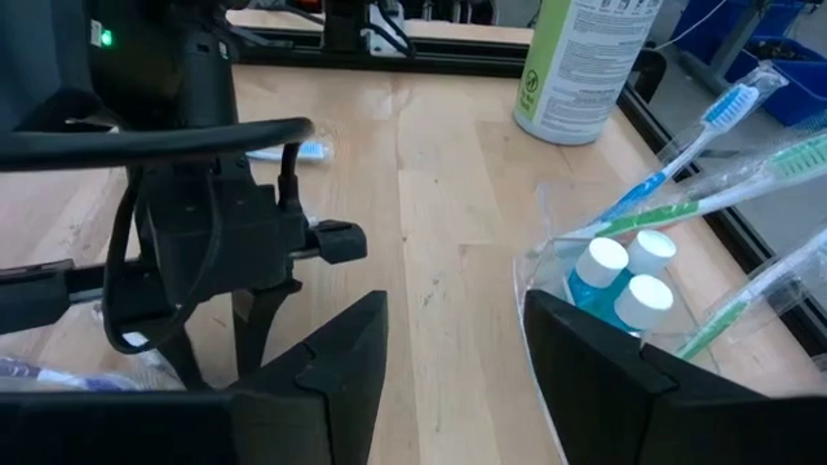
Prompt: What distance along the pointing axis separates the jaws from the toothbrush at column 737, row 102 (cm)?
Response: 15.5

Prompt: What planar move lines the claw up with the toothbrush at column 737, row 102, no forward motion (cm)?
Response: right by 17.5, then up by 4.3

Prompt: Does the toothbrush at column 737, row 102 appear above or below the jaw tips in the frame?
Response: above

